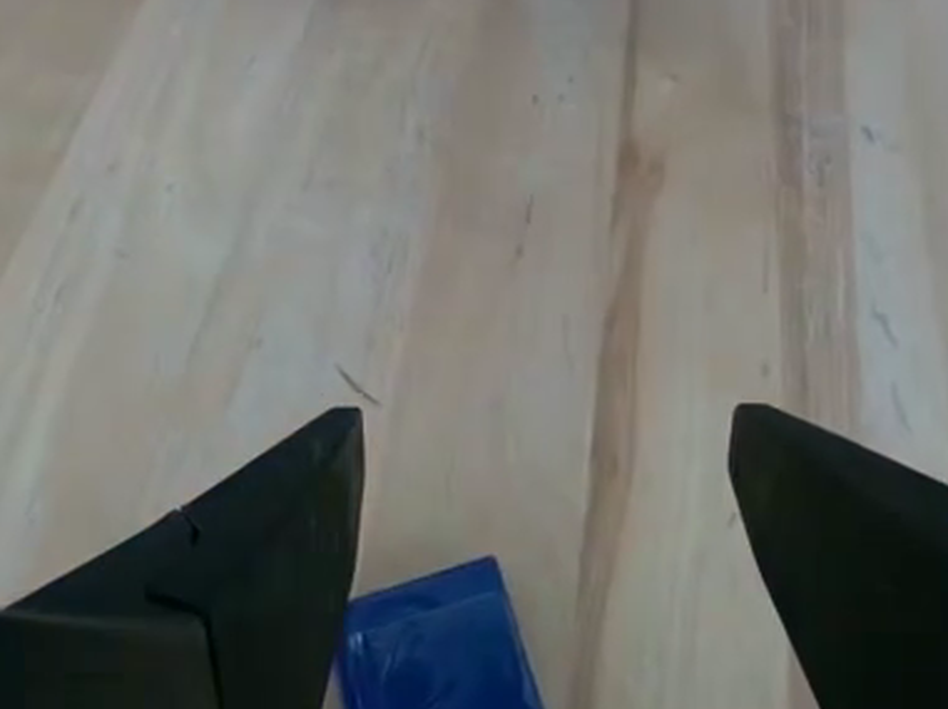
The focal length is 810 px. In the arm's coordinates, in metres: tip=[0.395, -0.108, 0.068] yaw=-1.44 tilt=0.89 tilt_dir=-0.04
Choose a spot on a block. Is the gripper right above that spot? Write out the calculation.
Block: at (444, 645)
Where the gripper would land: (449, 546)
Offset right in the image ≈ -0.004 m
Offset up in the image ≈ -0.021 m
Image right, in the arm's axes = (cos(yaw), sin(yaw)) = (cos(-1.44), sin(-1.44)) = (0.130, -0.991)
Image up, in the arm's axes = (-sin(yaw), cos(yaw)) = (0.991, 0.130)
Move = offset right × image right + offset up × image up = -0.004 × (0.130, -0.991) + (-0.021) × (0.991, 0.130) = (-0.021, 0.001) m
Target = tip + move = (0.395, -0.108) + (-0.021, 0.001) = (0.374, -0.107) m
Distance to move = √((-0.021)² + 0.001²) = 0.021 m
Lined up (within 0.02 m)? 0.021 ≥ 0.02, so no
